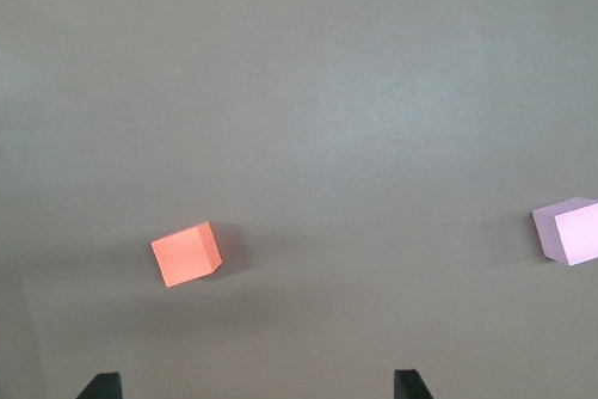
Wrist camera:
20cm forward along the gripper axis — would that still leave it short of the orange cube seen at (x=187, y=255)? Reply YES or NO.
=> YES
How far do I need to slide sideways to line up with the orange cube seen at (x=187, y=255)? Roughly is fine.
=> 11cm left, roughly.
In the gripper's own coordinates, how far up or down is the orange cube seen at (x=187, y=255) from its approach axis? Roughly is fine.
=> You'd move 4cm down.
